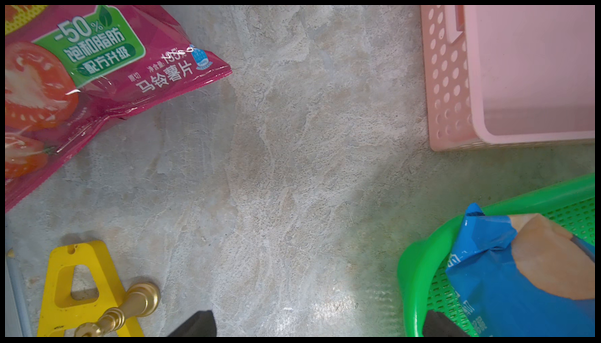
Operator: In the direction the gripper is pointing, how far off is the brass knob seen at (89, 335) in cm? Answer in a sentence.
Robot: The forward offset of the brass knob seen at (89, 335) from the gripper's fingertips along the approach axis is 3.7 cm.
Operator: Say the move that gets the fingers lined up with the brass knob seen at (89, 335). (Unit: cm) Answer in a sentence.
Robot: Relative to where the gripper currently aims, the brass knob seen at (89, 335) lies 16.5 cm to the left and 7.2 cm down.
